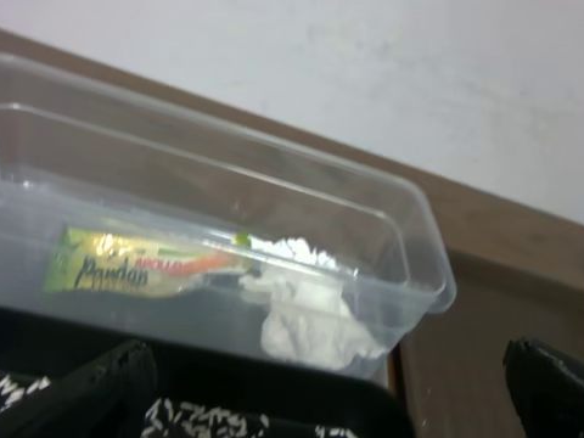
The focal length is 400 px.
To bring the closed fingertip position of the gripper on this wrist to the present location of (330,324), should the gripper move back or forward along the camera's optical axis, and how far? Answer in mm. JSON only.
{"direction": "forward", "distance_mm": 136}

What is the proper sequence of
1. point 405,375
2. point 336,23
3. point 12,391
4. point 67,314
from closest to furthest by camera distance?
point 12,391 < point 67,314 < point 405,375 < point 336,23

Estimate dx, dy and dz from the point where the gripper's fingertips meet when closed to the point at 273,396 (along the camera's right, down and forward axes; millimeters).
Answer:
(-18, 69, 136)

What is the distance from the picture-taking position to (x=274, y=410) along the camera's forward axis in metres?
0.236

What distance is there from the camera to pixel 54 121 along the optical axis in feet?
0.996

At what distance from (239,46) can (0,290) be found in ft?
1.411

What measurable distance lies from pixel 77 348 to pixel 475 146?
22.36 inches

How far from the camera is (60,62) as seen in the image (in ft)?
1.806

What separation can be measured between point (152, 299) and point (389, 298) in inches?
6.02

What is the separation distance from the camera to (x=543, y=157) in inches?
22.80

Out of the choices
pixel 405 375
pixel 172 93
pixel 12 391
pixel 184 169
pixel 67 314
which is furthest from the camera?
pixel 172 93

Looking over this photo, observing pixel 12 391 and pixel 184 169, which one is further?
pixel 184 169

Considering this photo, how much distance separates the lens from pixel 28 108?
0.297 meters

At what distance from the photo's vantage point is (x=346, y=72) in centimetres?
55.0

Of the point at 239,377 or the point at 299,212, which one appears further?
the point at 299,212

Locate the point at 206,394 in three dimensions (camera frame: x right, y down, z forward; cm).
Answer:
(-4.9, 10.1, 23.0)

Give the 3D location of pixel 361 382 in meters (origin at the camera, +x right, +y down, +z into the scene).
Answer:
(0.041, 0.095, 0.225)

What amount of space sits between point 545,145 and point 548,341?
342 mm

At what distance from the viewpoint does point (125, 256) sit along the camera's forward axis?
0.908 ft

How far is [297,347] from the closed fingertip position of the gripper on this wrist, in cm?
16.1

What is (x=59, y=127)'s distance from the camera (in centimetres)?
30.6

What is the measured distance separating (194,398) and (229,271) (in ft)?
0.249

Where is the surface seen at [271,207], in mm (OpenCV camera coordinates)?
(-16, -10, 331)

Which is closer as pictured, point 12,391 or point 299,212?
point 12,391

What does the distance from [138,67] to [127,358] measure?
0.586m

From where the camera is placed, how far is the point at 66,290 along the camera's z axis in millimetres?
249

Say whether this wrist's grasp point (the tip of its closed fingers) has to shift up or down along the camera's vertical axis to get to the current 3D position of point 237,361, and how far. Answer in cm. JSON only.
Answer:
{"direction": "down", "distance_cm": 4.5}
